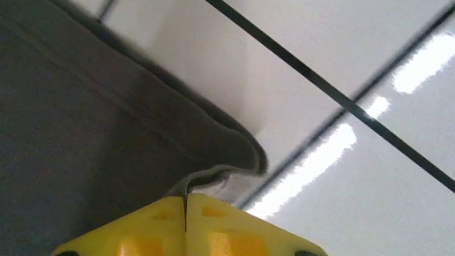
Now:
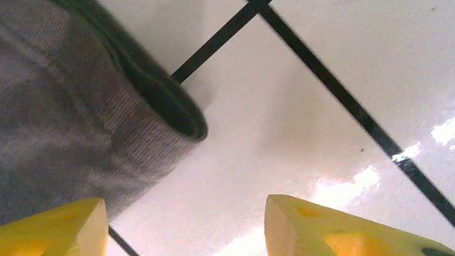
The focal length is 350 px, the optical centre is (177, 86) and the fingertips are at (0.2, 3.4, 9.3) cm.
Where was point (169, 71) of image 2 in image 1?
[92, 11]
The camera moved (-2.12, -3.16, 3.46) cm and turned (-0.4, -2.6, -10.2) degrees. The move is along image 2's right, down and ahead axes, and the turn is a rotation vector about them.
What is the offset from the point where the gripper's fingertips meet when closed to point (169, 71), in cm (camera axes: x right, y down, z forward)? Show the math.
In image 1: (92, 11)
Lens distortion: small
With the camera's turn undone = (92, 11) rotated by (0.4, 2.6, 10.2) degrees = (123, -3)
Shift in y = -3 - 71 = -74 px
Pixels from centre = -3 - 86 = -89 px
Depth = (focal length * move down - pixels from centre * move ahead) / shift = (350 * (-3.16) - (-89) * 3.46) / (-74) = (-1106 - (-307.94)) / (-74) = -798.06 / (-74) = 10.8 cm
Right of the camera = (x - centre x) * depth / focal length = (169 - 177) * 10.8 / 350 = -0.2 cm
Down from the camera = (y - centre y) * depth / focal length = (71 - 86) * 10.8 / 350 = -0.5 cm
Offset = (right, down, depth) - fingertips = (-0.2, -0.5, 10.8) - (0.2, 3.4, 9.3) = (-0.4, -3.9, 1.5) cm
Is that point where the fingertips would close? no
